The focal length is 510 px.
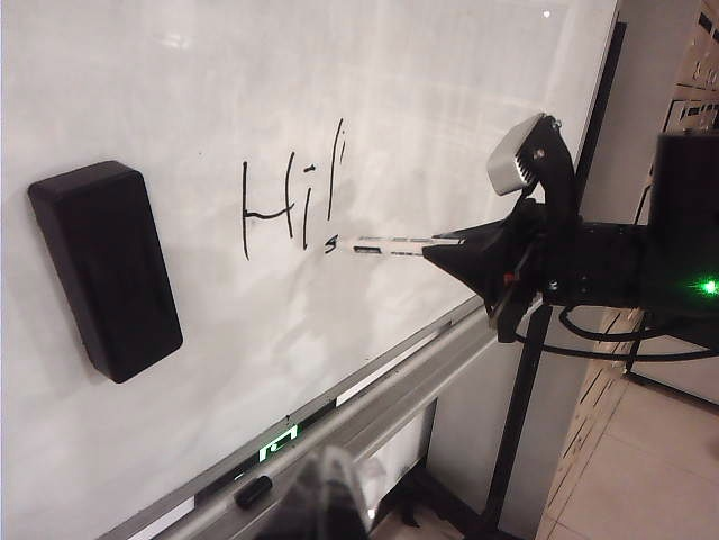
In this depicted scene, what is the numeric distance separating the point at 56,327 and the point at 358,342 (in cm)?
34.1

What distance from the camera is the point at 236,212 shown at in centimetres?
37.1

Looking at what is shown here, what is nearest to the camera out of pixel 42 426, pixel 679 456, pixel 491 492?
pixel 42 426

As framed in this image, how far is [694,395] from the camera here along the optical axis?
2440 mm

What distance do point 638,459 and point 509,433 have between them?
95.3 centimetres

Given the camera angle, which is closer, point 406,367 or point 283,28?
point 283,28

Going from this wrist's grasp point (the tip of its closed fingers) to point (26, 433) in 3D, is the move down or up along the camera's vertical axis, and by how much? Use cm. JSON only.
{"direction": "down", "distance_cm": 5.8}

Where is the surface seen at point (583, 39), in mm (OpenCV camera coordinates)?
(339, -365, 810)

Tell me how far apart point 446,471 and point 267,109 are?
155.4 cm

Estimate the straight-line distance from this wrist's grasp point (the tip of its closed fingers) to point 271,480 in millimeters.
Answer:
428

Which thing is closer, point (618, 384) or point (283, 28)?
point (283, 28)

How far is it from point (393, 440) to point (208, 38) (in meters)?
1.351

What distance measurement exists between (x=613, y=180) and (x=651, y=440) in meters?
1.589

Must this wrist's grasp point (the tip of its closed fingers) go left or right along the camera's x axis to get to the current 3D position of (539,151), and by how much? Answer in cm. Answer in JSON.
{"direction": "right", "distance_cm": 11.5}

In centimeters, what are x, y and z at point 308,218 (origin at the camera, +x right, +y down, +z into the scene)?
(-5.2, -4.5, 43.6)

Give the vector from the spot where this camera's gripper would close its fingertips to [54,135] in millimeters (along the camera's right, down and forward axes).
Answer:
(-149, -106, 163)

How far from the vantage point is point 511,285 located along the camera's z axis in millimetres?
346

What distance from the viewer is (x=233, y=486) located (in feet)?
1.543

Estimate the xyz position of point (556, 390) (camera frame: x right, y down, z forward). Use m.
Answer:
(0.476, 0.303, 1.300)

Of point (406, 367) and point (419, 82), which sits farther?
point (406, 367)

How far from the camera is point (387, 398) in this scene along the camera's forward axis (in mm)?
626

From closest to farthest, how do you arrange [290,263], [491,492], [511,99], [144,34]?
[144,34]
[290,263]
[511,99]
[491,492]

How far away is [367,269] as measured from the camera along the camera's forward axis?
1.786ft

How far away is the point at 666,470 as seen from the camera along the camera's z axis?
1.988 metres

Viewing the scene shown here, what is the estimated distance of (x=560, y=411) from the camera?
131.8cm

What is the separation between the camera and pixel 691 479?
1.953 m

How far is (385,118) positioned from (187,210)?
217 mm
